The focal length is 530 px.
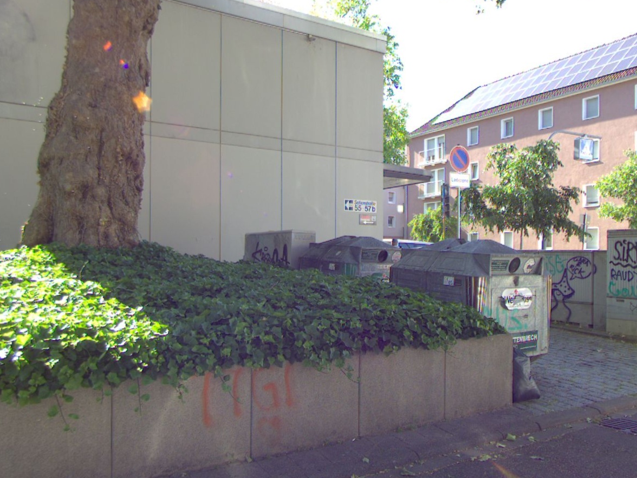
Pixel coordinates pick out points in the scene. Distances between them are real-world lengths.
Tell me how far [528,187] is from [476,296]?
44.9ft

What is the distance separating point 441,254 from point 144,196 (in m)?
7.49

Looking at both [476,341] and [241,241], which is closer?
[476,341]

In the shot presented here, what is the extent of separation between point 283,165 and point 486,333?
360 inches

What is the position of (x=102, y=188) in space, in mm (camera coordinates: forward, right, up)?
(6778, -2770, 613)

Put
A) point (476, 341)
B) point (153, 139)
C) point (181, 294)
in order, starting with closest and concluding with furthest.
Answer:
point (181, 294) < point (476, 341) < point (153, 139)

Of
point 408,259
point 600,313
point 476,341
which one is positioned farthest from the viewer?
point 600,313

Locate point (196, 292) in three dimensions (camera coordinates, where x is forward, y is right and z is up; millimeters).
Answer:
(5021, -1154, -495)

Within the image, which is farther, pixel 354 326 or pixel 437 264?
pixel 437 264

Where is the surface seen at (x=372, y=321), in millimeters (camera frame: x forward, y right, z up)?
(4661, 475, -696)

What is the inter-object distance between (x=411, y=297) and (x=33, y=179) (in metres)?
4.97

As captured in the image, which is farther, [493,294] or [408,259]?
[408,259]

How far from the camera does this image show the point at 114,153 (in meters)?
6.86

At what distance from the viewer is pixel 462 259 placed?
246 inches

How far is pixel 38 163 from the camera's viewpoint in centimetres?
678

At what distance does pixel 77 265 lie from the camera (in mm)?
5615

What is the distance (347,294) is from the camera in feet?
16.7

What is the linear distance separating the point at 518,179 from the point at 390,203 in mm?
46899

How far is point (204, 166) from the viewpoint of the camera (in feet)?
41.0

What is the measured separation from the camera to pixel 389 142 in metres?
26.5

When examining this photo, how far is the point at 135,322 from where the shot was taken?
12.1ft

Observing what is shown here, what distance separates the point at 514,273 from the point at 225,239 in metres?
7.80

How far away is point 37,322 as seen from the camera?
340 centimetres
